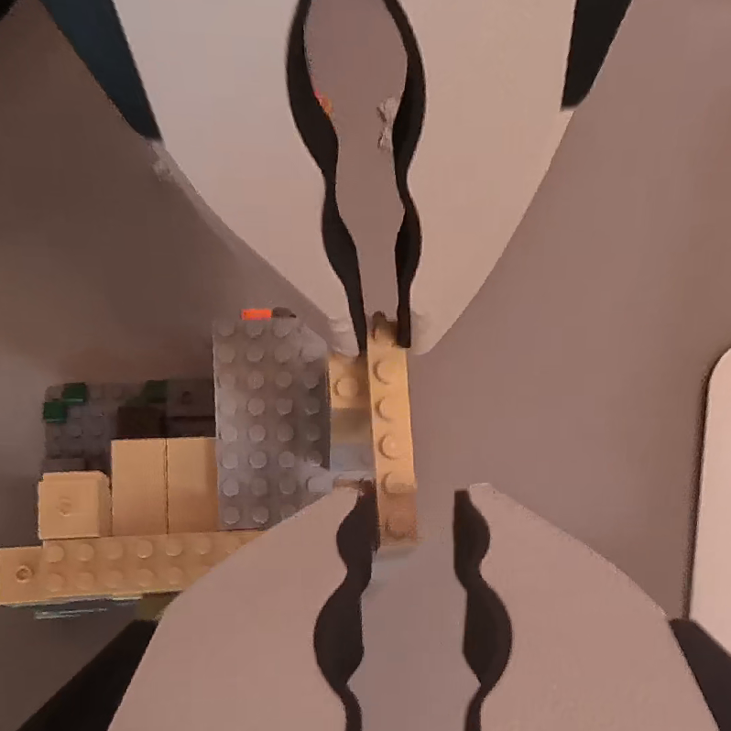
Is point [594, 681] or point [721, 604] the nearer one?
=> point [594, 681]
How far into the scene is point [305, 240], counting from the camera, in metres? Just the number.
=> 0.136
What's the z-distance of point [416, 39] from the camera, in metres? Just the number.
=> 0.116
